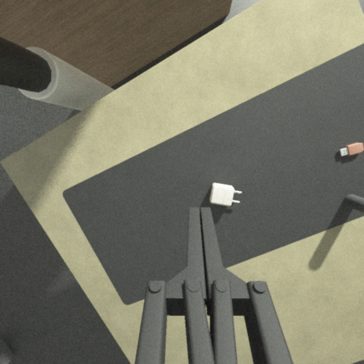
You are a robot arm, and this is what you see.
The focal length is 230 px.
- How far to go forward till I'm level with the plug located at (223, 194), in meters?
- 0.23m from the fingertips.
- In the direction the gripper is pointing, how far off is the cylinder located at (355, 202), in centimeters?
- I'd say 20cm.
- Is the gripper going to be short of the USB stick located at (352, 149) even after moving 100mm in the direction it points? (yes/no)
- Yes.
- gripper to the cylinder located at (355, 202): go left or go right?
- Right for the cylinder located at (355, 202).
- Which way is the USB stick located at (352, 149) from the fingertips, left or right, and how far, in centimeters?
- Just about 29cm to the right.
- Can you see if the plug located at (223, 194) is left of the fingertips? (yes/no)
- No.
